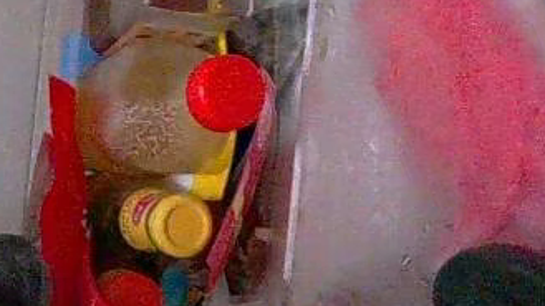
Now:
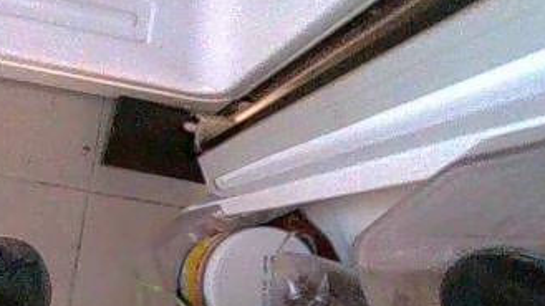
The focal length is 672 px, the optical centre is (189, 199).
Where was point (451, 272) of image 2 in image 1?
on the gripper
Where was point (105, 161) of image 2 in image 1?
out of view
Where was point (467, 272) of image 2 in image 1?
on the gripper
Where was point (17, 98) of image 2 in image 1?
out of view
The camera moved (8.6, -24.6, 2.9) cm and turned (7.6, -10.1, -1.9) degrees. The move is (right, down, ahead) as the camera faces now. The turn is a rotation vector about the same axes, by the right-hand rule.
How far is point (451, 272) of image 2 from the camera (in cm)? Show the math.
Match in image 1: it moves with the camera, so can't triangulate
Depth by eye ≈ 10.5 cm
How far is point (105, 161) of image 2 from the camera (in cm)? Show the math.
Match in image 1: out of view, so can't triangulate
Depth by eye ≈ 64.7 cm
